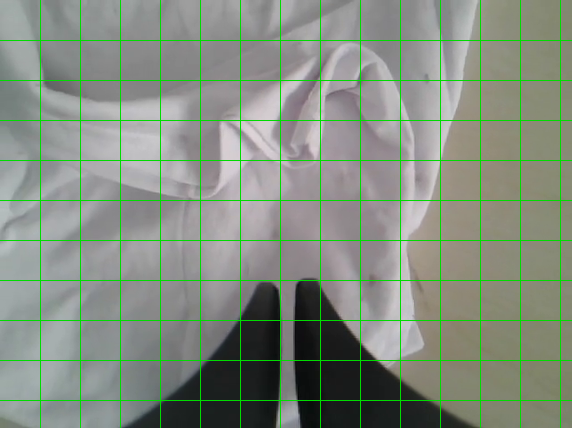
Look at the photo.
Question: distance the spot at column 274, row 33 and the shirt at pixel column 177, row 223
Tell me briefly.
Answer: Around 4.1in, point to point.

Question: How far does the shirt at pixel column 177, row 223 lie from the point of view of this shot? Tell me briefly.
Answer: Depth: 8.5in.

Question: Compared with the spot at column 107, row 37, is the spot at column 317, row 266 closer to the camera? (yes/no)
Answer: Yes.

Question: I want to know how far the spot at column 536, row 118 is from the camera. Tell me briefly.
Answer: Estimated at 8.1in.

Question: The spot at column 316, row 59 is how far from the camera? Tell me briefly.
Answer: Close to 8.2in.

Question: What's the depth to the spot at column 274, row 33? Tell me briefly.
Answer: Looks like 8.6in.

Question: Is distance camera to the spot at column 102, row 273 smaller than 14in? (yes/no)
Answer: Yes.

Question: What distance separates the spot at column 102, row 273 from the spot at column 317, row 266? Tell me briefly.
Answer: approx 4.3in

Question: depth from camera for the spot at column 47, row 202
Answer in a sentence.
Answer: The spot at column 47, row 202 sits about 9.1in away.

